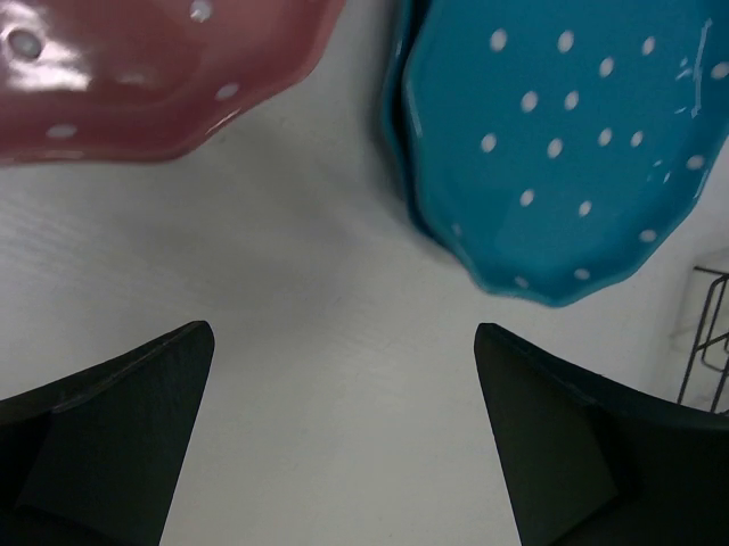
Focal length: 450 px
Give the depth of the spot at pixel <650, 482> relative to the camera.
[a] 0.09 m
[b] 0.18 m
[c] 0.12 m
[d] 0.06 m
d
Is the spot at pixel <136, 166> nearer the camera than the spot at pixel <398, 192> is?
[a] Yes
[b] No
a
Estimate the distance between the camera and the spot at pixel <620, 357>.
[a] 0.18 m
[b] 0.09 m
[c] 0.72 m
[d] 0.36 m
d
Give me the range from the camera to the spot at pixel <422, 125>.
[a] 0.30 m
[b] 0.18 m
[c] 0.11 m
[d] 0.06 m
b
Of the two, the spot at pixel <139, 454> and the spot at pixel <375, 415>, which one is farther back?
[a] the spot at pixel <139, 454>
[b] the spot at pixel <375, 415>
b
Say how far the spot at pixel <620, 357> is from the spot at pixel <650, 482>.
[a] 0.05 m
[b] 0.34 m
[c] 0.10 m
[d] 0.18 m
b
